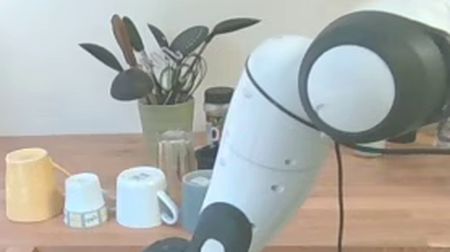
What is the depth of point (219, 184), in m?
0.684
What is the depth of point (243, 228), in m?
0.653
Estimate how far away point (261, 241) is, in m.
0.661
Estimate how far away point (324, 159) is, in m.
0.661
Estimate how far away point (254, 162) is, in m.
0.651
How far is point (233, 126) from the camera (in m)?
0.687
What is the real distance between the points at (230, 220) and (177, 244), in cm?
18.3
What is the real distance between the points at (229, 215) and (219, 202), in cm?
2.1
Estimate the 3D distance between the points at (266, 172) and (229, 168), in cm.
4.3
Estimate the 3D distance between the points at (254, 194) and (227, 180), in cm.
3.5
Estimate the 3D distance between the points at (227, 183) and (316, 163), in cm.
9.2
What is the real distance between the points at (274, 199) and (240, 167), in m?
0.048
